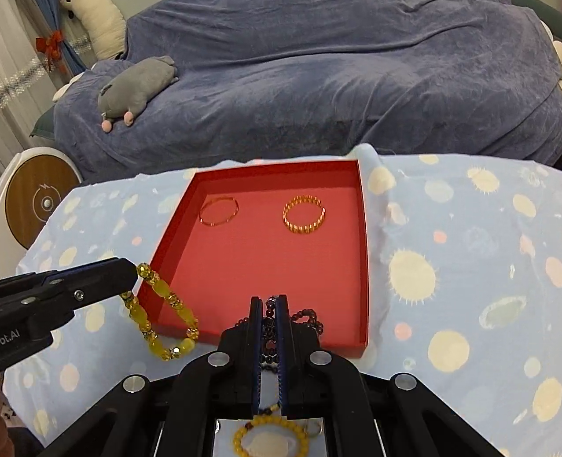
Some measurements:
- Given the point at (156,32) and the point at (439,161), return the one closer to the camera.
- It looks like the point at (439,161) is nearer.
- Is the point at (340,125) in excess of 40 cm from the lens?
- Yes.
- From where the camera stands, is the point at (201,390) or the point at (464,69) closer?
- Going with the point at (201,390).
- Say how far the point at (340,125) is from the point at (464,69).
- Roughly 54.4 cm.
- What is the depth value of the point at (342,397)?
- About 5.9 cm.
